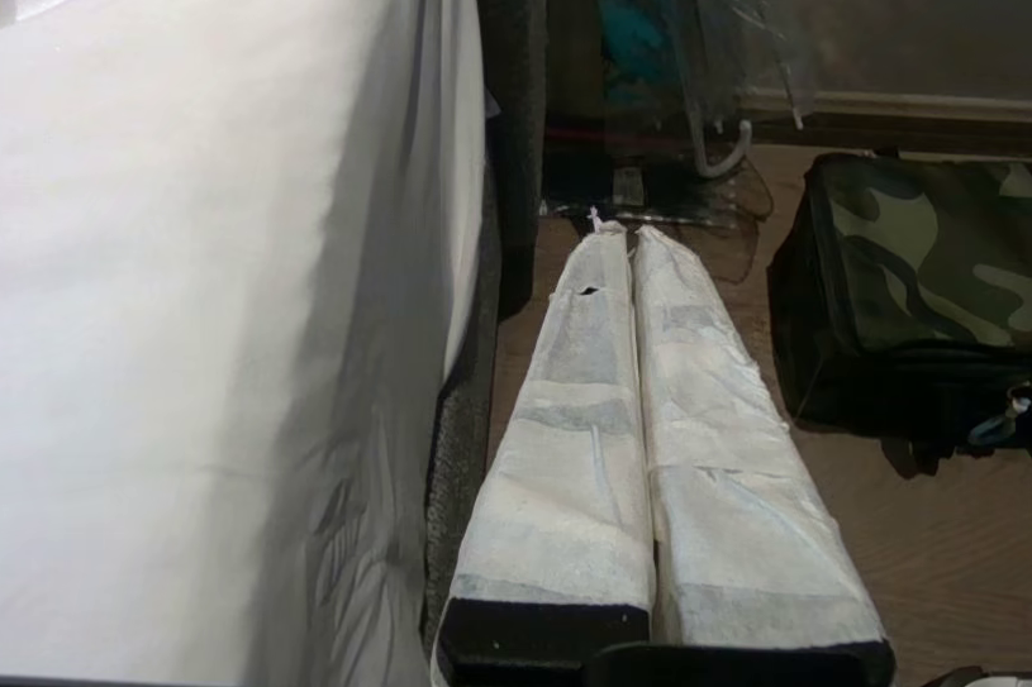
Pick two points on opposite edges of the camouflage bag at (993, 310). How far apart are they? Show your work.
True size ≈ 26.3 cm
Endpoints: (989, 447), (998, 161)
Apparent size = √((998 - 989)² + (447 - 161)²) = 286 px
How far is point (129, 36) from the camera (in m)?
0.256
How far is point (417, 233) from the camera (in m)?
0.357
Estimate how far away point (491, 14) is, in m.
0.502
